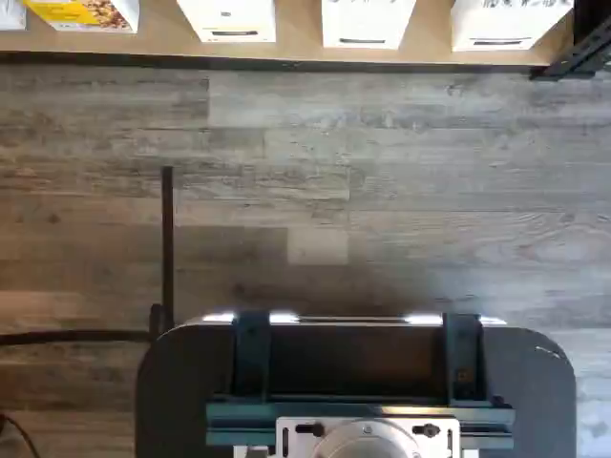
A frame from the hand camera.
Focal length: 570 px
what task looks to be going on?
maybe picking or stocking boxes on a shelf
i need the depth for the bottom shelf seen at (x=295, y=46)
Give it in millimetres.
931
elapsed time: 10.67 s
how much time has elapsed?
10.67 s
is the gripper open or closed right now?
open
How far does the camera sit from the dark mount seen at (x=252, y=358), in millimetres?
660
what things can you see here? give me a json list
["white boxes", "box with yellow and food picture", "wooden shelf", "black metal shelf bracket", "wood plank floor", "dark rounded platform", "gripper", "black bar", "black cable"]
